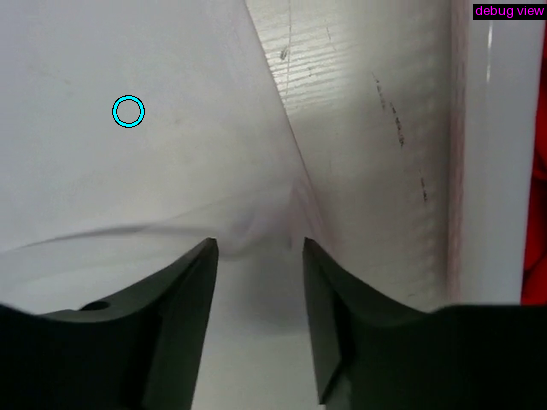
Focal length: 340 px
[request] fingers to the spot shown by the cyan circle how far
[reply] 10.1 centimeters
